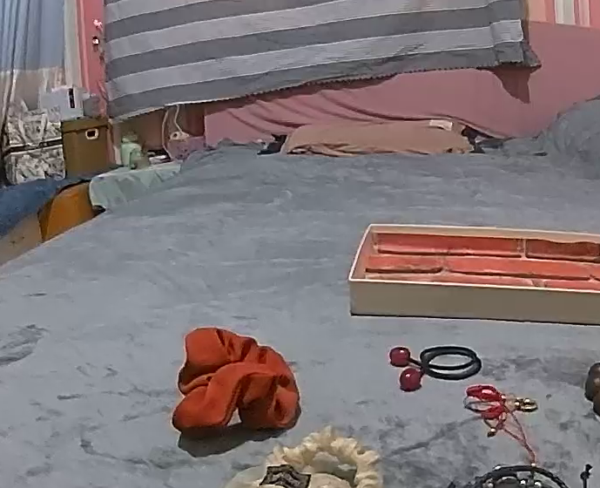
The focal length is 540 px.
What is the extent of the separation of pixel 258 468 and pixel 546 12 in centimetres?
233.1

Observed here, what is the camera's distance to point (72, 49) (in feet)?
7.742

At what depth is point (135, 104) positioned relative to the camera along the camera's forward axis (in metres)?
2.217

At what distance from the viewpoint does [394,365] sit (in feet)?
1.336

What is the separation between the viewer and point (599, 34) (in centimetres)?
191.9

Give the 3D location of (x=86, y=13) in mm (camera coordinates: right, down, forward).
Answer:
(-1020, -1144, 2286)

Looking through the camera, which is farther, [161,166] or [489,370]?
[161,166]

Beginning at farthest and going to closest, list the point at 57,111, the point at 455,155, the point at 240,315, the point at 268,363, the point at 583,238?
the point at 57,111
the point at 455,155
the point at 583,238
the point at 240,315
the point at 268,363

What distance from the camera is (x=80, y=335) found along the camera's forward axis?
1.661 ft

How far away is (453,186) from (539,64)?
1183mm

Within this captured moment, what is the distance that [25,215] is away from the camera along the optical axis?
1877 millimetres

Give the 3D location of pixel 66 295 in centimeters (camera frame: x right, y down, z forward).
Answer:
(-29.2, 5.6, 62.5)

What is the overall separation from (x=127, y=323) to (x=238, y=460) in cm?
26.4

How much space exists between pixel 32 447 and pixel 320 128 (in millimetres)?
1843

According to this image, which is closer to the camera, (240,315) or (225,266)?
(240,315)

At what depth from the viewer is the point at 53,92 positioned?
225.2 centimetres

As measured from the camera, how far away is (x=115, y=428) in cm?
34.6

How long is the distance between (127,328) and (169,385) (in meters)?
0.136

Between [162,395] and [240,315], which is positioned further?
[240,315]

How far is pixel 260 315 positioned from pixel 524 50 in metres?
1.808

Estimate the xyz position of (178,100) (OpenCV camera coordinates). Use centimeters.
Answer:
(-50.7, -61.4, 217.7)

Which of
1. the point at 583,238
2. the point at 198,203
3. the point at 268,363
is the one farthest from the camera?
the point at 198,203

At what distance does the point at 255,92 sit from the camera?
212.4 centimetres
